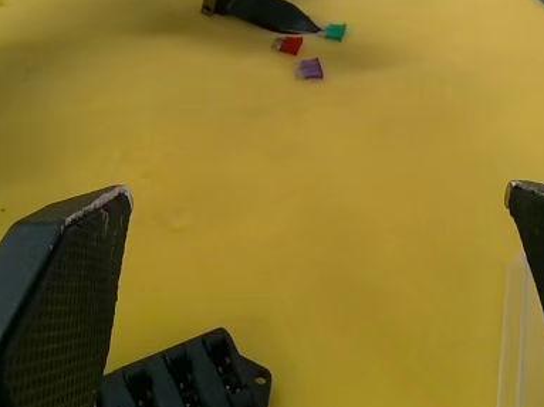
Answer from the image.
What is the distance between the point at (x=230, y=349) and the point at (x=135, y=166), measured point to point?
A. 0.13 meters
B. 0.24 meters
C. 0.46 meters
A
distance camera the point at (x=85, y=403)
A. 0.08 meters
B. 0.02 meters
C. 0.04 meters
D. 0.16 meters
A
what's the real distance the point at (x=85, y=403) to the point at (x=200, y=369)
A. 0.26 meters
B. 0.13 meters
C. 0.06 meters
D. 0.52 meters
B
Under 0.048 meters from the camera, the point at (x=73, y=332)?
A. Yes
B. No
B
